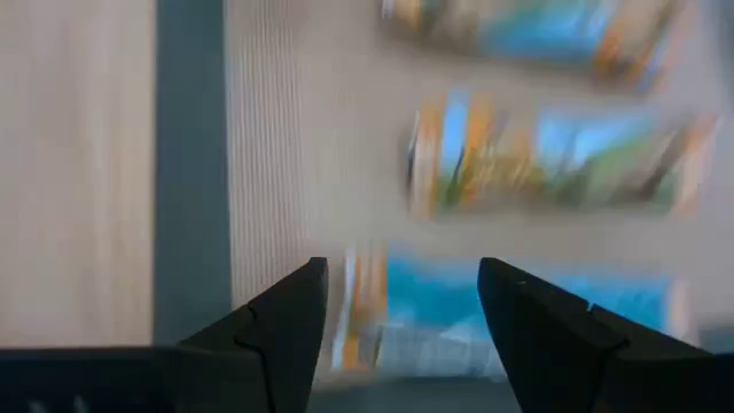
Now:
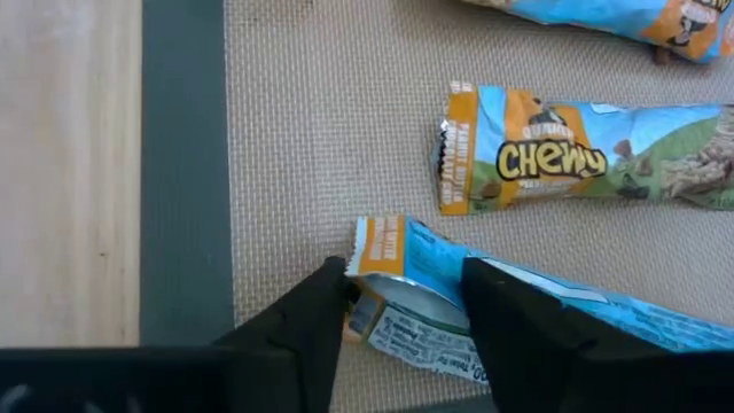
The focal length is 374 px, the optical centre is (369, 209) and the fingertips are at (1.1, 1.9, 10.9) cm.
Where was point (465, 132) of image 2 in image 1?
[432, 147]
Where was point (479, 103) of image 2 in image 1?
[443, 121]
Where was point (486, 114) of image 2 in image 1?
[449, 131]
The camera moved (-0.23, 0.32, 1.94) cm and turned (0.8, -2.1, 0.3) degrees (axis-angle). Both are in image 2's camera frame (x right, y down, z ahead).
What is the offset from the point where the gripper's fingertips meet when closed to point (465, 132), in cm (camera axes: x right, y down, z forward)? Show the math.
In image 1: (432, 147)
Lens distortion: small
With the camera's turn undone = (432, 147) rotated by (-0.8, 2.1, -0.3) degrees = (446, 152)
Disparity in y = 152 - 132 = 20 px
Pixels from centre = 152 - 209 = -57 px
Depth = (focal length * move down - pixels from centre * move ahead) / disparity = (374 * 0.32 - (-57) * 1.94) / 20 = (119.68 - (-110.58)) / 20 = 230.26 / 20 = 11.5 cm
Right of the camera = (x - centre x) * depth / focal length = (465 - 369) * 11.5 / 374 = 3.0 cm
Down from the camera = (y - centre y) * depth / focal length = (132 - 209) * 11.5 / 374 = -2.4 cm
Offset = (right, down, depth) - fingertips = (3.0, -2.4, 11.5) - (1.1, 1.9, 10.9) = (1.9, -4.3, 0.6) cm
If I closed now, would that point be between the fingertips? no
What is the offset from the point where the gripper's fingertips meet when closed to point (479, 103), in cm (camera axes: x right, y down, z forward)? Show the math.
In image 1: (443, 121)
Lens distortion: small
With the camera's turn undone = (443, 121) rotated by (-0.8, 2.1, -0.3) degrees = (457, 125)
Disparity in x = 457 - 479 = -22 px
Pixels from centre = 457 - 369 = 88 px
Depth = (focal length * move right - pixels from centre * move ahead) / disparity = (374 * (-0.23) - 88 * 1.94) / (-22) = (-86.02 - 170.72) / (-22) = -256.74 / (-22) = 11.7 cm
Right of the camera = (x - centre x) * depth / focal length = (479 - 369) * 11.7 / 374 = 3.4 cm
Down from the camera = (y - centre y) * depth / focal length = (103 - 209) * 11.7 / 374 = -3.3 cm
Offset = (right, down, depth) - fingertips = (3.4, -3.3, 11.7) - (1.1, 1.9, 10.9) = (2.3, -5.2, 0.8) cm
If I closed now, would that point be between the fingertips? no
